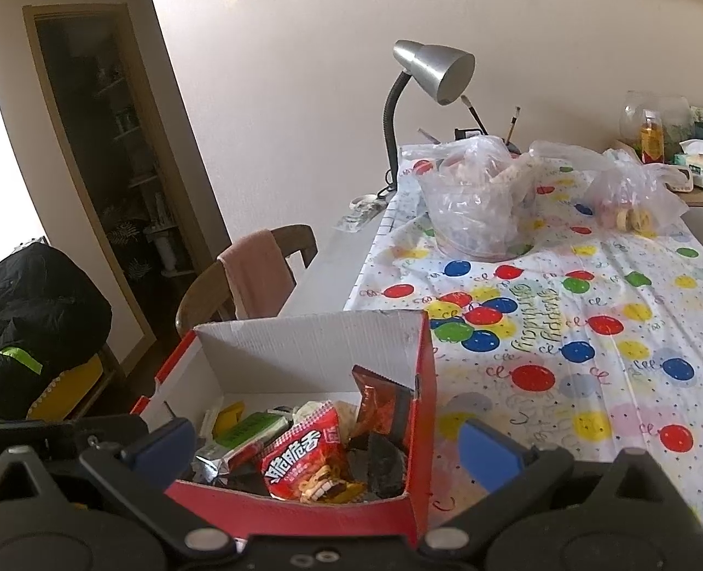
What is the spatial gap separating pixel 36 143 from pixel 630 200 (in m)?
2.245

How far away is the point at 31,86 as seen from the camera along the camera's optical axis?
1.369 metres

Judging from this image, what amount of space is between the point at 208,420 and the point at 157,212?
2947mm

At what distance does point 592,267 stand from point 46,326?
5.915 ft

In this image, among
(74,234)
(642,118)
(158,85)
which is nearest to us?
(642,118)

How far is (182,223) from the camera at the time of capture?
2706 mm

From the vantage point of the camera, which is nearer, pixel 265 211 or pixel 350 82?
pixel 350 82

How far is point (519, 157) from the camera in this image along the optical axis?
61.3 cm

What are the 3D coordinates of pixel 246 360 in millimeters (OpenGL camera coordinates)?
(-125, -88, -471)

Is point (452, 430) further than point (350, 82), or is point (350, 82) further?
point (350, 82)

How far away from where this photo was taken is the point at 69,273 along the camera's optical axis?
60.97 inches

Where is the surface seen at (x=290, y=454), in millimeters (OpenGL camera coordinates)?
(-53, -149, -337)

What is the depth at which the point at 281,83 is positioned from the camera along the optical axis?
1.068 metres

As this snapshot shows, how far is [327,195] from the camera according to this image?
1.212 metres

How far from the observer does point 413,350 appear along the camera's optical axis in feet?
1.366

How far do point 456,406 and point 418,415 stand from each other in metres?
0.136

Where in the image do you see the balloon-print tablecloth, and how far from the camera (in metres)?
(611, 338), 0.434 metres

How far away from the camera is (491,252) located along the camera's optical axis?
2.136 feet
